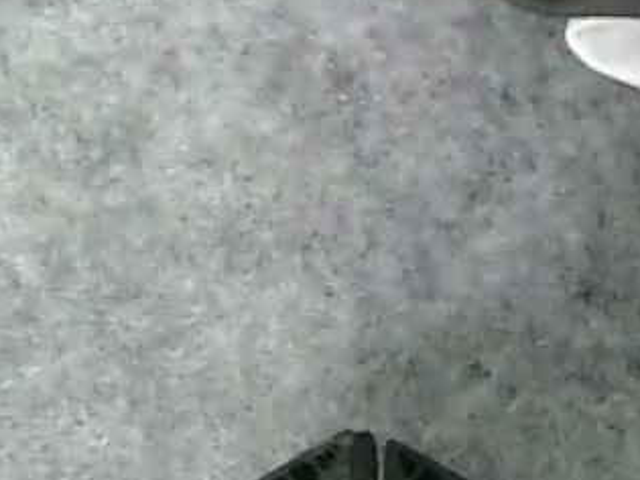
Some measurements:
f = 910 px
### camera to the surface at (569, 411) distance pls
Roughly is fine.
approximately 5 inches

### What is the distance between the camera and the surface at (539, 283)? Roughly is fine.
approximately 5 inches

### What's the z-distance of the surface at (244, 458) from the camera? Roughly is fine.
approximately 5 inches

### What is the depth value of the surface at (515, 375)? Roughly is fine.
approximately 5 inches

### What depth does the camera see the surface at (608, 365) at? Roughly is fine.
approximately 5 inches

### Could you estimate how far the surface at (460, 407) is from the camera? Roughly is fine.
approximately 5 inches

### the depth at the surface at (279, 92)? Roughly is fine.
approximately 6 inches

